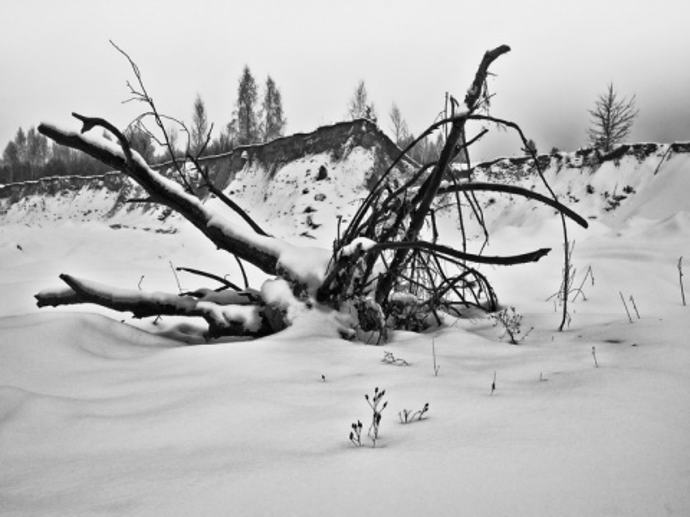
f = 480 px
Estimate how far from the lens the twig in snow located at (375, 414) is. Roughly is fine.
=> 1.5 m.
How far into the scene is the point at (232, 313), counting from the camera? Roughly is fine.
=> 2.9 m.
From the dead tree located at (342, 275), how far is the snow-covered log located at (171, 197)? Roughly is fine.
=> 1.1 m.
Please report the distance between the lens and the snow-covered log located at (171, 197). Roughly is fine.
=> 2.9 m.
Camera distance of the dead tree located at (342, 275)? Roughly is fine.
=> 2.8 m.
